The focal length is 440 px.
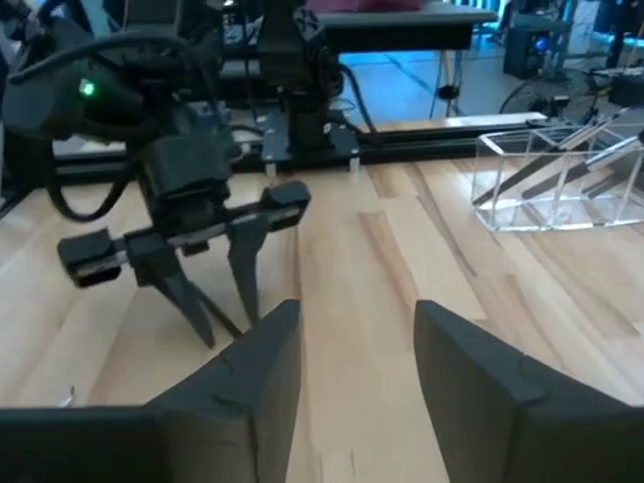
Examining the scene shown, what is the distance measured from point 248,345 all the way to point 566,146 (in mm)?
381

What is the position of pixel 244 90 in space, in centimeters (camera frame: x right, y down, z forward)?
(-14.8, -29.0, 83.6)

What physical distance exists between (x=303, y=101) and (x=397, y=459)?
1.359 feet

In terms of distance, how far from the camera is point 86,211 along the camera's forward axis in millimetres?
487

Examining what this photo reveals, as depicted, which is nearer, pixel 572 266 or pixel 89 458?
pixel 89 458

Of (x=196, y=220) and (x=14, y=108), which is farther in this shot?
(x=196, y=220)

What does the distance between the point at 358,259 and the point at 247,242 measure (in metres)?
0.111

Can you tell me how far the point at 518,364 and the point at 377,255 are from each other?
32.0 centimetres

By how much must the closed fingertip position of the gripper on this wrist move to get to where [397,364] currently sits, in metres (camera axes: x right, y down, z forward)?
(0.039, 0.061, 0.174)

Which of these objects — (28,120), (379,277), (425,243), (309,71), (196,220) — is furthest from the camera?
(309,71)

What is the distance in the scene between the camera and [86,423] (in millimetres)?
34

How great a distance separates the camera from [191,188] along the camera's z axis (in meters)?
0.283

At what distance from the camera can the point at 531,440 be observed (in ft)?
0.190

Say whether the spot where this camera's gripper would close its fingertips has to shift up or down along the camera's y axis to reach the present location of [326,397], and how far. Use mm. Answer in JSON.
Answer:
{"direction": "down", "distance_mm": 75}

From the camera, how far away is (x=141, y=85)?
0.282m

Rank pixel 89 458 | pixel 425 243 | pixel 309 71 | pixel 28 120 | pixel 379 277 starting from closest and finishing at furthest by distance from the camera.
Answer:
1. pixel 89 458
2. pixel 28 120
3. pixel 379 277
4. pixel 425 243
5. pixel 309 71

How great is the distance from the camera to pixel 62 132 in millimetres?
252

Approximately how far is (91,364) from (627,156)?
465 millimetres

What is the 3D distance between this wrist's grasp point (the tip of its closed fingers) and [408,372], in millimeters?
186

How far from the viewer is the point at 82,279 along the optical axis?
300 millimetres

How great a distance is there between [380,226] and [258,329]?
0.357 meters

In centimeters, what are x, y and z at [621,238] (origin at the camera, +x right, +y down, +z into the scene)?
(27.7, -0.3, 40.0)

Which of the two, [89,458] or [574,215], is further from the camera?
[574,215]

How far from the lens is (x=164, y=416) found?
0.035m

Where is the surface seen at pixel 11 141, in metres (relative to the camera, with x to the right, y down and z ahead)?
(-0.365, -0.117, 0.506)

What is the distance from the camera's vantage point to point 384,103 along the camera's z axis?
321.5 centimetres

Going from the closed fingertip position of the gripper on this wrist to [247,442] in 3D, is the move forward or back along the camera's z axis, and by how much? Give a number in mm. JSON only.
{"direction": "back", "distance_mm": 56}
